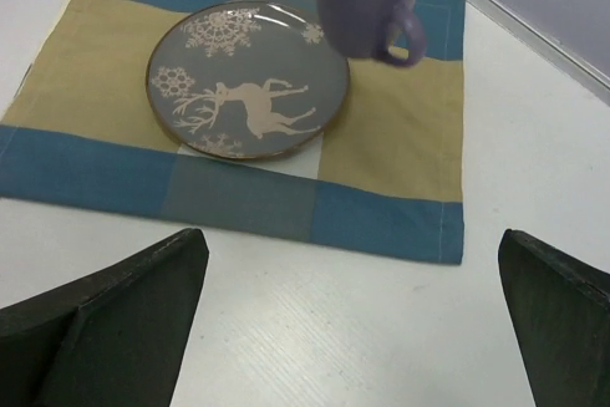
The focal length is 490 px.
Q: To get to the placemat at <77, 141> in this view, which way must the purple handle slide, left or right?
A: Left.
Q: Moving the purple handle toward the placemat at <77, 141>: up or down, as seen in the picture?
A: Down.
